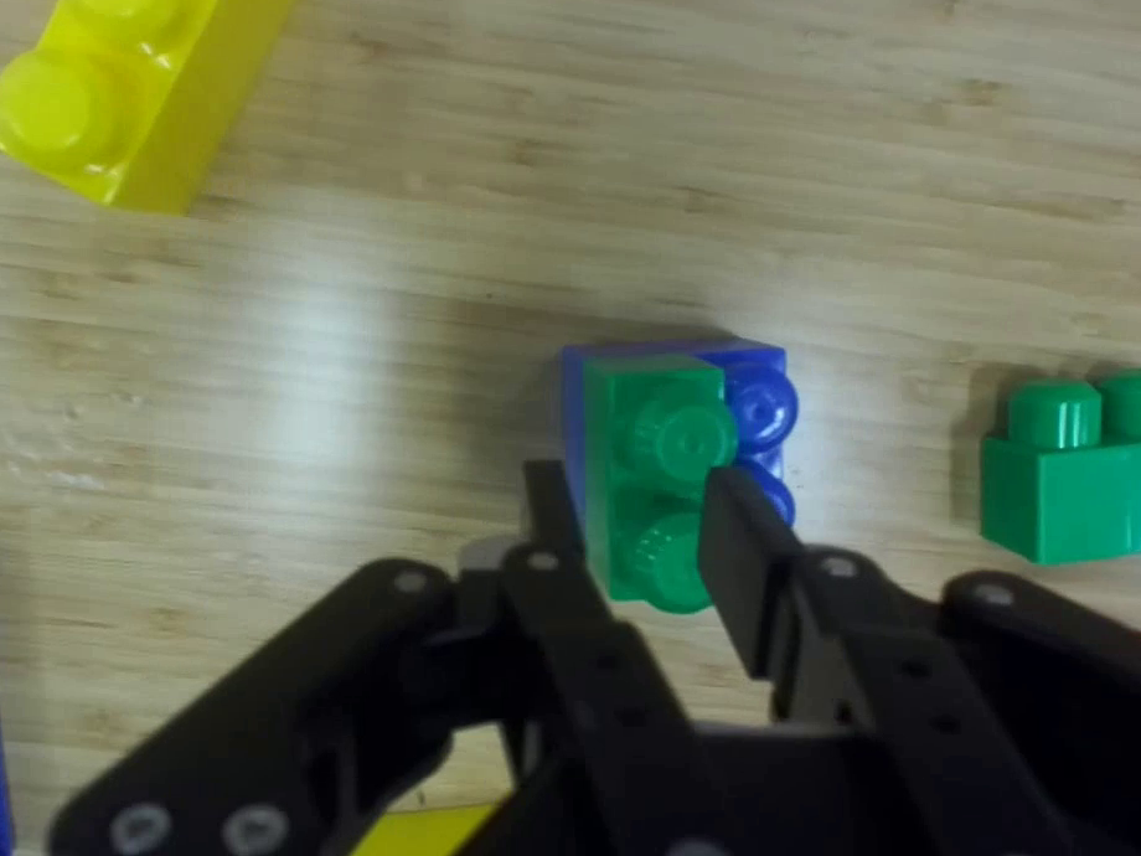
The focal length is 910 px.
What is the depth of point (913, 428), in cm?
32.6
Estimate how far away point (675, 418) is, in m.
0.23
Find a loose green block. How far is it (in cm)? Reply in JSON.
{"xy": [1101, 499], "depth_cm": 30.6}
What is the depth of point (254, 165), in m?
0.30
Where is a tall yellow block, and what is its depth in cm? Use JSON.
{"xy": [215, 89], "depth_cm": 25.4}
